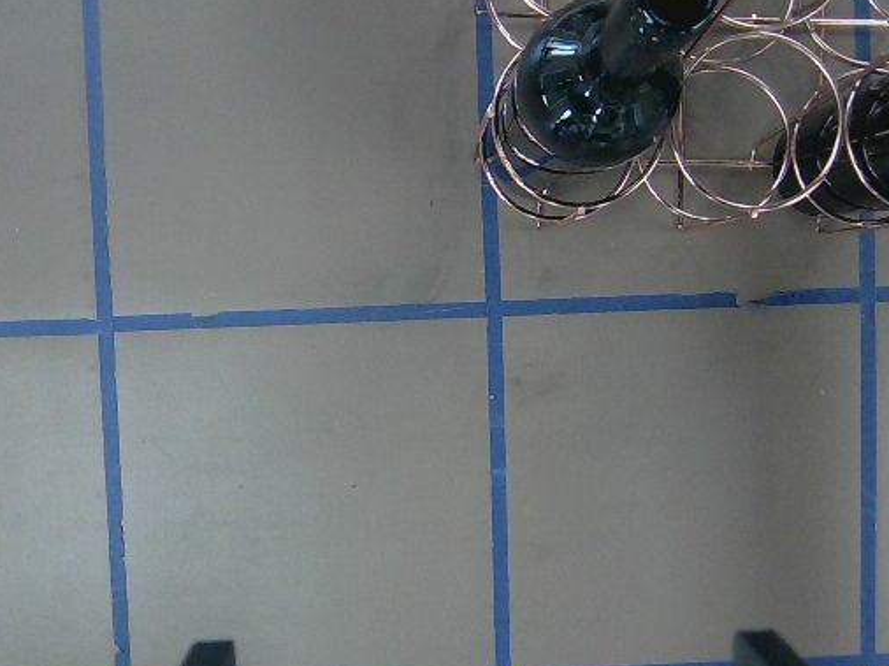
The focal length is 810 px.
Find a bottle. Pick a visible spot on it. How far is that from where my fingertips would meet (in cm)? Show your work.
Where the fingertips would meet: at (480, 654), depth ≈ 16.0 cm
Bottle: at (596, 90), depth ≈ 32.4 cm
Ahead = object depth − fingertip depth = 32.4 − 16.0 = 16.4 cm
Right of the fingertips ≈ 5.7 cm
Down from the fingertips ≈ -16.3 cm
Distance = √(ahead² + right² + down²) = √(16.4² + 5.7² + (-16.3)²) = 23.8 cm
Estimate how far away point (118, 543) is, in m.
0.517
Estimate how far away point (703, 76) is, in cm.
50.5
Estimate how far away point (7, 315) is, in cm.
50.8
